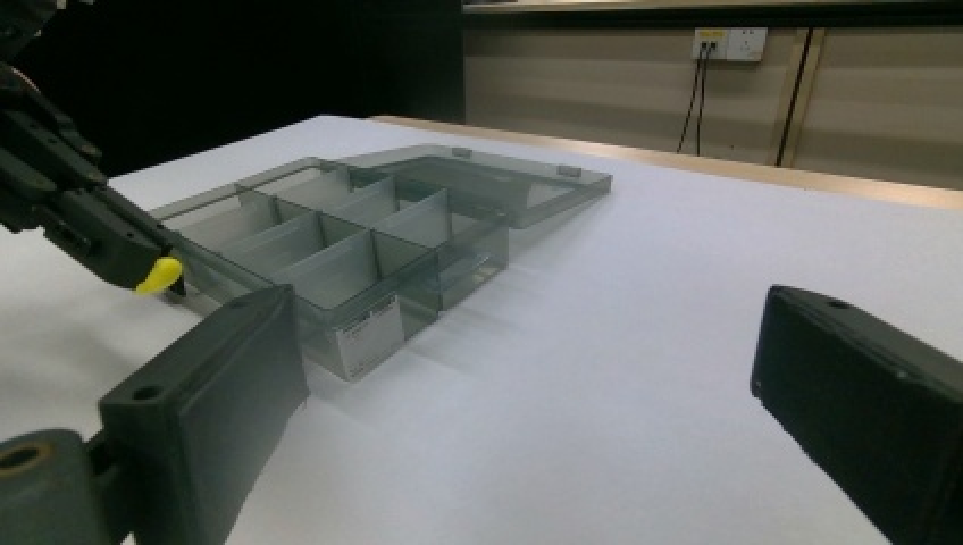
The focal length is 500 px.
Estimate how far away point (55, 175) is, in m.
0.204
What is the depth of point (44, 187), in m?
0.186
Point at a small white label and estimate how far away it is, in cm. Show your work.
Location: (369, 337)
Endpoints: (340, 357), (401, 318)
Size in pixels = √((401 - 340)² + (357 - 318)²) = 72 px
Physical size ≈ 3.4 cm
Distance = focal length · physical size / size in pixels = 500 · 3.4 / 72 = 23.6 cm
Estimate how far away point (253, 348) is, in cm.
7.3
